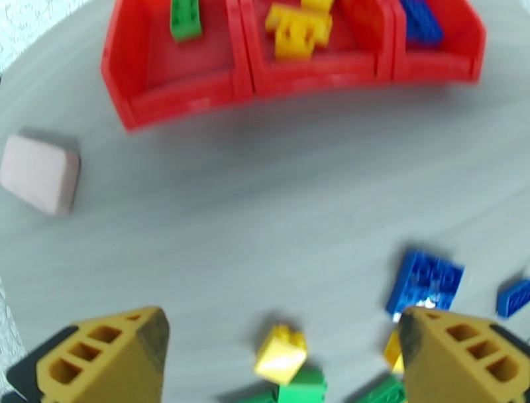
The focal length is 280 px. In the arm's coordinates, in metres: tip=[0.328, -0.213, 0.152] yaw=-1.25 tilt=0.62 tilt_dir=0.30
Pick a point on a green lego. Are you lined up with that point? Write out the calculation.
Green lego: pixel (186, 27)
Going straight down, the gripper lands at: (275, 273)
Gap right in the picture ≈ -0.093 m
Gap up in the picture ≈ 0.232 m
Picture right, in the arm's axes = (cos(yaw), sin(yaw)) = (cos(-1.25), sin(-1.25)) = (0.315, -0.949)
Picture up, in the arm's axes = (-sin(yaw), cos(yaw)) = (0.949, 0.315)
Move = gap right · picture right + gap up · picture up = -0.093 · (0.315, -0.949) + 0.232 · (0.949, 0.315) = (0.191, 0.161) m
Goal = tip + move = (0.328, -0.213) + (0.191, 0.161) = (0.519, -0.052) m
Distance to move = √(0.191² + 0.161²) = 0.250 m
Lined up (within 0.02 m)? 0.250 ≥ 0.02, so no
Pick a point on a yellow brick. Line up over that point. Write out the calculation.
Yellow brick: pixel (282, 354)
Going straight down, the gripper lands at: (275, 273)
Gap right in the picture ≈ 0.005 m
Gap up in the picture ≈ -0.066 m
Picture right, in the arm's axes = (cos(yaw), sin(yaw)) = (cos(-1.25), sin(-1.25)) = (0.315, -0.949)
Picture up, in the arm's axes = (-sin(yaw), cos(yaw)) = (0.949, 0.315)
Move = gap right · picture right + gap up · picture up = 0.005 · (0.315, -0.949) + (-0.066) · (0.949, 0.315) = (-0.061, -0.026) m
Goal = tip + move = (0.328, -0.213) + (-0.061, -0.026) = (0.267, -0.239) m
Distance to move = √((-0.061)² + (-0.026)²) = 0.066 m
Lined up to begin with (within 0.02 m)? 0.066 ≥ 0.02, so no
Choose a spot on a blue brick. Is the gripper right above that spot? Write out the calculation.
Blue brick: pixel (427, 276)
Going straight down, the gripper lands at: (275, 273)
Gap right in the picture ≈ 0.137 m
Gap up in the picture ≈ -0.007 m
Picture right, in the arm's axes = (cos(yaw), sin(yaw)) = (cos(-1.25), sin(-1.25)) = (0.315, -0.949)
Picture up, in the arm's axes = (-sin(yaw), cos(yaw)) = (0.949, 0.315)
Move = gap right · picture right + gap up · picture up = 0.137 · (0.315, -0.949) + (-0.007) · (0.949, 0.315) = (0.037, -0.132) m
Goal = tip + move = (0.328, -0.213) + (0.037, -0.132) = (0.365, -0.345) m
Distance to move = √(0.037² + (-0.132)²) = 0.137 m
Lined up (within 0.02 m)? 0.137 ≥ 0.02, so no
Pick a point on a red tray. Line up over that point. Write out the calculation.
Red tray: pixel (159, 79)
Going straight down, the gripper lands at: (275, 273)
Gap right in the picture ≈ -0.121 m
Gap up in the picture ≈ 0.185 m
Picture right, in the arm's axes = (cos(yaw), sin(yaw)) = (cos(-1.25), sin(-1.25)) = (0.315, -0.949)
Picture up, in the arm's axes = (-sin(yaw), cos(yaw)) = (0.949, 0.315)
Move = gap right · picture right + gap up · picture up = -0.121 · (0.315, -0.949) + 0.185 · (0.949, 0.315) = (0.137, 0.173) m
Goal = tip + move = (0.328, -0.213) + (0.137, 0.173) = (0.465, -0.040) m
Distance to move = √(0.137² + 0.173²) = 0.221 m
Lined up to begin with (within 0.02 m)? 0.221 ≥ 0.02, so no
